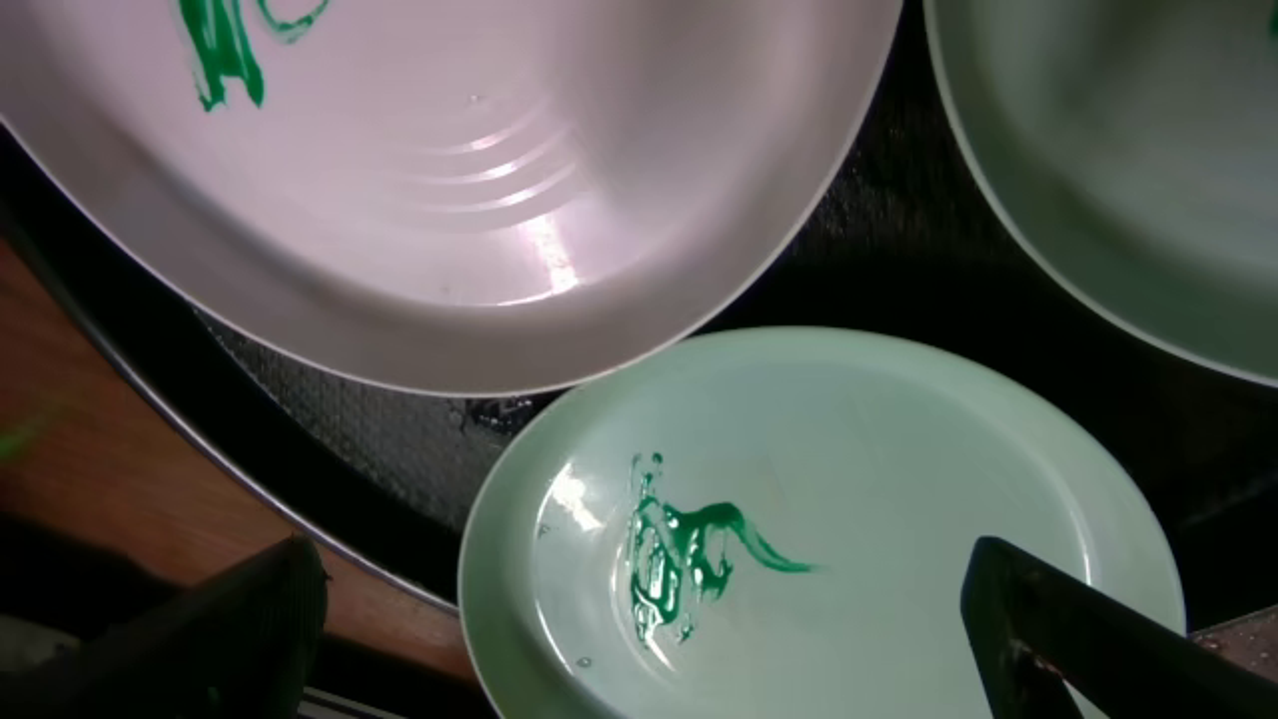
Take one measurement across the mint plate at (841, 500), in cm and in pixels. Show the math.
True span ≈ 16.9 cm
Opposite edges: (468, 523), (1157, 523)
Span in the image = 1157 − 468 = 689 px
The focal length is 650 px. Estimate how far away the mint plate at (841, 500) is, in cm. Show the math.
Distance from the camera = focal length × true span ÷ span in the image = 650 × 16.9 ÷ 689 = 15.9 cm
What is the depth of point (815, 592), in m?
0.190
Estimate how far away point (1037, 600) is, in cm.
7.8
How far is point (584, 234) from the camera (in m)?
0.156
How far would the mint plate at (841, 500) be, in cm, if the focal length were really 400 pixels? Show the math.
Distance from the camera = focal length × true span ÷ span in the image = 400 × 16.9 ÷ 689 = 9.8 cm
